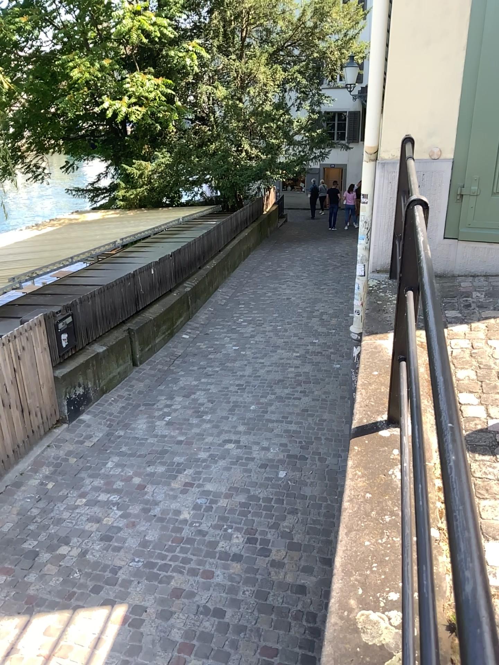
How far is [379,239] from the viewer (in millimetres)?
3891

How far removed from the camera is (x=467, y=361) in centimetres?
277

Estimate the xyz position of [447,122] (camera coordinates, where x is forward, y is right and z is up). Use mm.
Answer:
(3547, 1257, 1334)

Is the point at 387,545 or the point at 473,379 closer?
the point at 387,545

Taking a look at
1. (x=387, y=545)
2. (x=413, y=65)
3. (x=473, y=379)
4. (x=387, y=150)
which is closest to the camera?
(x=387, y=545)

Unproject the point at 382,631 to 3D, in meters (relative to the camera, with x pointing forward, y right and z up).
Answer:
(1.51, 0.36, -0.82)

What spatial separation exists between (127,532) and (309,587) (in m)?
1.46

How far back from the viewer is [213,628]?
3371 mm

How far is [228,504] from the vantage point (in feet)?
15.0

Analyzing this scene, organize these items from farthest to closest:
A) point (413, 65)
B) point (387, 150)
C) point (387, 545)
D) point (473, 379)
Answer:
point (387, 150), point (413, 65), point (473, 379), point (387, 545)

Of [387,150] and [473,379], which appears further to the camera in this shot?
[387,150]

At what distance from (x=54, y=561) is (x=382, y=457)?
2.86 m

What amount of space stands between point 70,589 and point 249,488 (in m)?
1.66

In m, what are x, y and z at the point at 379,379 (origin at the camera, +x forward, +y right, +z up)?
(2.67, 0.62, -0.24)

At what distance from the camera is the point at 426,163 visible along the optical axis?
365cm

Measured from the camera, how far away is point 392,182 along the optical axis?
3.76m

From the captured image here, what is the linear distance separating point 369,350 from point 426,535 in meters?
1.88

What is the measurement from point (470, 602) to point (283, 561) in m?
2.60

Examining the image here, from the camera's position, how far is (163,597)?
3619mm

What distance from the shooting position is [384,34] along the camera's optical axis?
138 inches

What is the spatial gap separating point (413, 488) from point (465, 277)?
2828 millimetres

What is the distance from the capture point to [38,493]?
4855 millimetres
